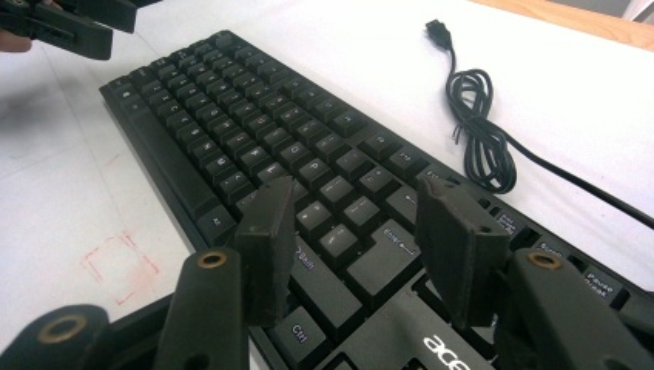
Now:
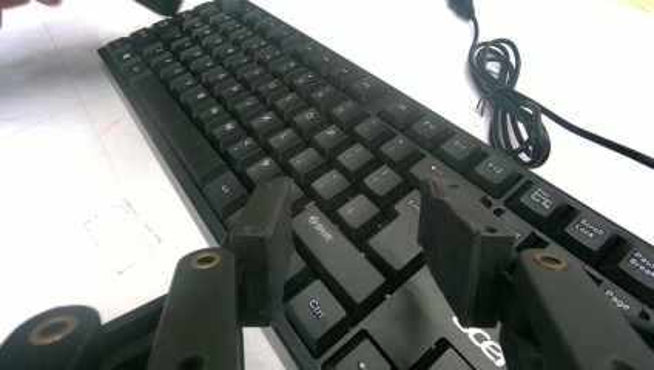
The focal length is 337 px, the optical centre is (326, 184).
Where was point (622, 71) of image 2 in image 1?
[587, 97]
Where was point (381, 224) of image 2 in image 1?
[360, 251]
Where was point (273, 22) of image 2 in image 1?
[263, 59]
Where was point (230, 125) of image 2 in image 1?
[222, 160]
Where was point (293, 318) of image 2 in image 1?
[278, 343]
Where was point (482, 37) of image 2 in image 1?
[458, 67]
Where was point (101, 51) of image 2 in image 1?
[102, 90]
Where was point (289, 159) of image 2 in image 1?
hidden
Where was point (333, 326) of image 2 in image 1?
[314, 349]
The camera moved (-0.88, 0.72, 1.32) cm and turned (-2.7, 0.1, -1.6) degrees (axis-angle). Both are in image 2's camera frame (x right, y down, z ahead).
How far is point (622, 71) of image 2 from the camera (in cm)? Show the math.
Match in image 1: (587, 97)
Lens distortion: small
Corrected for the turn = (587, 97) rotated by (2.7, -0.1, 1.6) degrees = (592, 87)
Disparity in x = 592 − 622 = -30 px
Pixels from centre = 592 − 326 = 266 px
Depth = (focal length × move right − pixels from centre × move ahead) ÷ disparity = (337 × (-0.88) − 266 × 1.32) ÷ (-30) = (-296.56 − 351.12) ÷ (-30) = -647.68 ÷ (-30) = 21.6 cm
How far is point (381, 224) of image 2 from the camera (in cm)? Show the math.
Match in image 1: (360, 251)
Lens distortion: small
Corrected for the turn = (360, 251) rotated by (2.7, -0.1, 1.6) degrees = (357, 236)
Disparity in x = 357 − 381 = -24 px
Pixels from centre = 357 − 326 = 31 px
Depth = (focal length × move right − pixels from centre × move ahead) ÷ disparity = (337 × (-0.88) − 31 × 1.32) ÷ (-24) = (-296.56 − 40.92) ÷ (-24) = -337.48 ÷ (-24) = 14.1 cm
